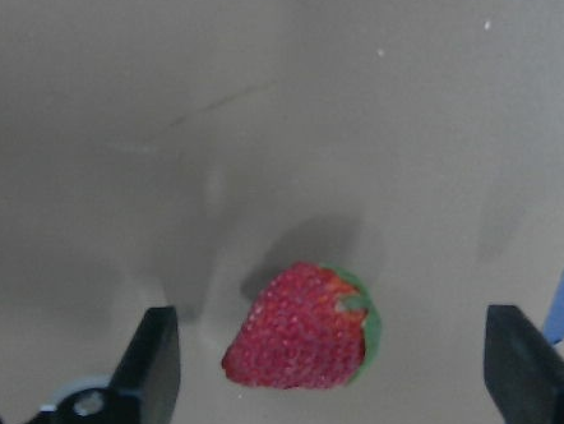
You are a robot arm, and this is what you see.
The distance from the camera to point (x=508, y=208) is 6.3 in.
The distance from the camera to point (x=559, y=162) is 6.1 in.
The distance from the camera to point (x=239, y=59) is 4.9 in.
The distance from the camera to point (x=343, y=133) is 5.4 in.
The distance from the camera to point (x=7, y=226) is 5.3 in.
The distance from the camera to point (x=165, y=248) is 5.8 in.
